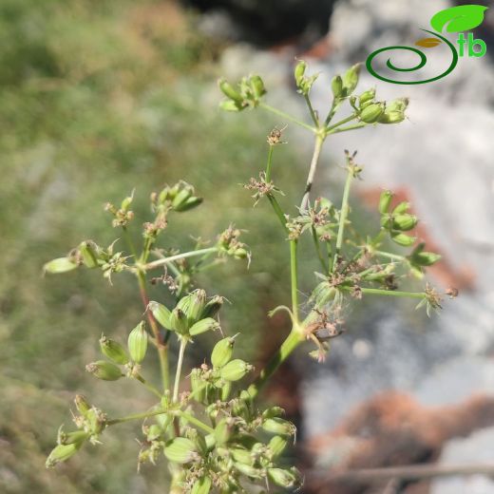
Input: I'm curious how long the plant stalk @ (312, 171) is. Roughly is fine.
Output: 1 centimetre
